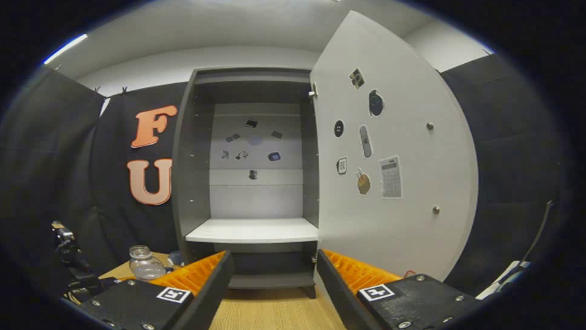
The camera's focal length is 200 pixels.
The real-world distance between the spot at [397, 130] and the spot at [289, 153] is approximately 62.6cm.
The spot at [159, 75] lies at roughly 130.9cm from the camera.
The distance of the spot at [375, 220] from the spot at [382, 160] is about 9.4cm.
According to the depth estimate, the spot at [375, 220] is 23.8cm from the camera.
